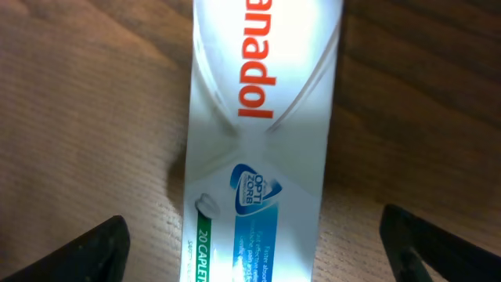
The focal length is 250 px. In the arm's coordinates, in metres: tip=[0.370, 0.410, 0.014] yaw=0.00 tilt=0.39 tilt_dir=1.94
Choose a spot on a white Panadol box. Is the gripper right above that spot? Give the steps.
White Panadol box: at (264, 40)
Going straight down, the gripper lands at: (247, 233)
Offset right in the picture ≈ 0.007 m
Offset up in the picture ≈ 0.067 m
Picture right, in the arm's axes = (cos(yaw), sin(yaw)) = (cos(0.00), sin(0.00)) = (1.000, 0.000)
Picture up, in the arm's axes = (-sin(yaw), cos(yaw)) = (0.000, 1.000)
Move = offset right × picture right + offset up × picture up = 0.007 × (1.000, 0.000) + 0.067 × (0.000, 1.000) = (0.007, 0.067) m
Goal = tip + move = (0.370, 0.410) + (0.007, 0.067) = (0.377, 0.477) m
Distance to move = √(0.007² + 0.067²) = 0.067 m
Lined up (within 0.02 m)? 0.067 ≥ 0.02, so no
